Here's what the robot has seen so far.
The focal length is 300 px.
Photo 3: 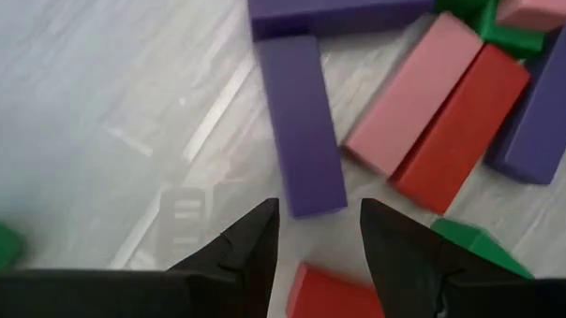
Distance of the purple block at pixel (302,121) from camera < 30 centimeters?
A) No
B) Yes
B
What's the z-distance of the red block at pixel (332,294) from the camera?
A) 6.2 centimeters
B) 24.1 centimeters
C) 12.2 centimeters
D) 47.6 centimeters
C
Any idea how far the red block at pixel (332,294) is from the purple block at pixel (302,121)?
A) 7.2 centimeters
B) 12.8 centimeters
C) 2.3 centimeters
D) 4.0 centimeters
A
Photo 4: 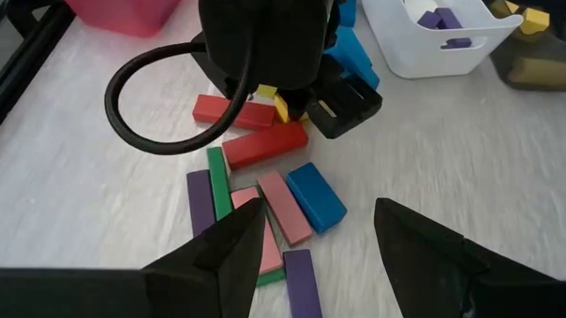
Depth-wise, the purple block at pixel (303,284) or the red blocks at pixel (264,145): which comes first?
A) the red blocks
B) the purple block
B
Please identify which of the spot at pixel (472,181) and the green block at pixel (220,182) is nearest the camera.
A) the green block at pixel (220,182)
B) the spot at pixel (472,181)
A
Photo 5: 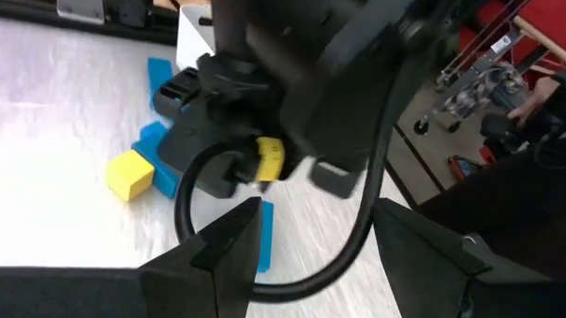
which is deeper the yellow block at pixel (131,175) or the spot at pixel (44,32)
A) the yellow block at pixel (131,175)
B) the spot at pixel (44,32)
B
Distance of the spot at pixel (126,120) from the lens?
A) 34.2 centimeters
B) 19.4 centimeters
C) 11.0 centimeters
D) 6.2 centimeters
A
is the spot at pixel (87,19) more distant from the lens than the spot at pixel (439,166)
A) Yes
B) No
B
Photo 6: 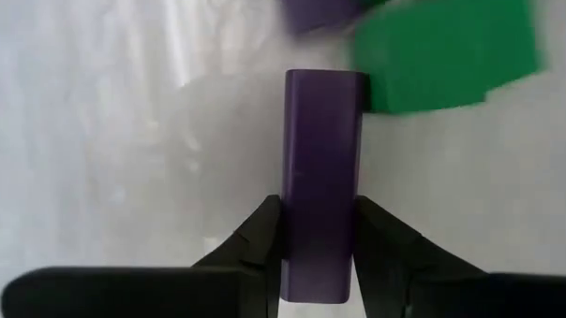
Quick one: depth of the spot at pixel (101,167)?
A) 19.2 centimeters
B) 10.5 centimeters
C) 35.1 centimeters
B
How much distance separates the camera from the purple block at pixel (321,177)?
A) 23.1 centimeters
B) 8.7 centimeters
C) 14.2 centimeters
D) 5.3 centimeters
B
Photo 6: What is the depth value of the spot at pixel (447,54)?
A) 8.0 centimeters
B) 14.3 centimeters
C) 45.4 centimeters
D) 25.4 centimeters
A
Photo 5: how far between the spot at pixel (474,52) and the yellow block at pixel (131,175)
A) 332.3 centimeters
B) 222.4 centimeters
A
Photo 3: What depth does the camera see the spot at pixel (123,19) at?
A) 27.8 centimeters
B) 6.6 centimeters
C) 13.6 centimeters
C
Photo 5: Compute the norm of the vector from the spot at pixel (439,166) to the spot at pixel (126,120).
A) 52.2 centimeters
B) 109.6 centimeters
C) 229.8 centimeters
C
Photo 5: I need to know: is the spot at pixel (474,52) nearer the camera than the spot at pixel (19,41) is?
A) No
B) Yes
A
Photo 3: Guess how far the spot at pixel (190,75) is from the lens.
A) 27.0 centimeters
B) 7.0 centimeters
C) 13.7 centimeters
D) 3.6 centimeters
C
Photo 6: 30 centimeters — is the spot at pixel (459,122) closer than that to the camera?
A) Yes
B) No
A
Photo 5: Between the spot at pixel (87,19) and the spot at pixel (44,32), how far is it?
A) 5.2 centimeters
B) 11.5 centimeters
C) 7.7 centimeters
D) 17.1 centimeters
A
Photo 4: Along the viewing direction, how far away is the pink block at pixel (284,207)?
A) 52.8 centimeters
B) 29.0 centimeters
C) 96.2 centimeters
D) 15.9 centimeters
B
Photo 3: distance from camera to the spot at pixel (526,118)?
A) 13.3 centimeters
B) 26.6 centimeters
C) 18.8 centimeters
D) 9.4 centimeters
A
